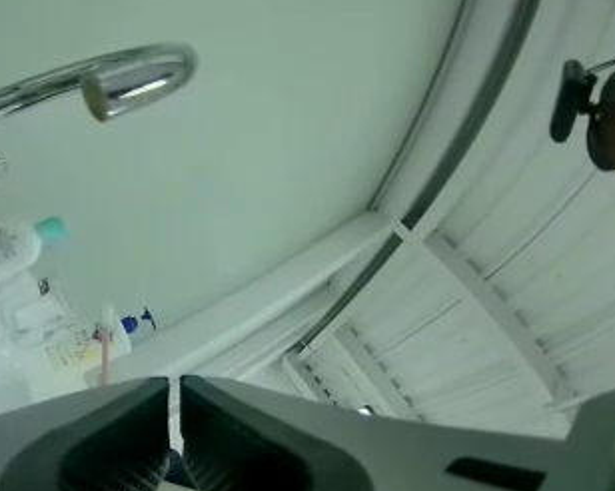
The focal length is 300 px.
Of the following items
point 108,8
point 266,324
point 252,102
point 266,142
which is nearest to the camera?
point 108,8

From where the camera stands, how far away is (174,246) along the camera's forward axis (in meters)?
0.868

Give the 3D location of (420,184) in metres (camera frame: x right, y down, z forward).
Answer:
(0.660, -0.340, 1.835)

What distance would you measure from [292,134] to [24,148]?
727 millimetres

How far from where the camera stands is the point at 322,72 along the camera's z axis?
2.646 feet

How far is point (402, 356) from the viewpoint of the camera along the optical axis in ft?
10.045

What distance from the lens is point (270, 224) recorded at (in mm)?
1237

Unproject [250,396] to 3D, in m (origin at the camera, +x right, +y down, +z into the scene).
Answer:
(-0.016, 0.049, 0.093)

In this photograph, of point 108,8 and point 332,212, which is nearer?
point 108,8

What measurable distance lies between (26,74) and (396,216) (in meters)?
2.037

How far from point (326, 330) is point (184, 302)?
243.1cm

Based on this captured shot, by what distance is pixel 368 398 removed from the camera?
348.6cm

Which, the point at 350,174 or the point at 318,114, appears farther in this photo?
the point at 350,174

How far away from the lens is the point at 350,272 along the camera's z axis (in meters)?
2.701

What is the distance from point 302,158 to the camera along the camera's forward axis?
1.049 m

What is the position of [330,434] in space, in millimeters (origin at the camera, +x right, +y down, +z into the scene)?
(9, 49, 77)

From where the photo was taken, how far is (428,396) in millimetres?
3017

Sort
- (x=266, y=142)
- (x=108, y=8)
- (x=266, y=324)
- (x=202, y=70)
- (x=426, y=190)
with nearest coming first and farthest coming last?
1. (x=108, y=8)
2. (x=202, y=70)
3. (x=266, y=142)
4. (x=426, y=190)
5. (x=266, y=324)

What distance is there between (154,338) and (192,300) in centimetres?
26.9

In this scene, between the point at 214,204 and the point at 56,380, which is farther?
the point at 214,204

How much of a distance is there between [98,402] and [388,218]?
2.139m

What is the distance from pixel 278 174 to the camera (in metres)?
1.012

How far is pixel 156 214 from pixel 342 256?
1.283 meters
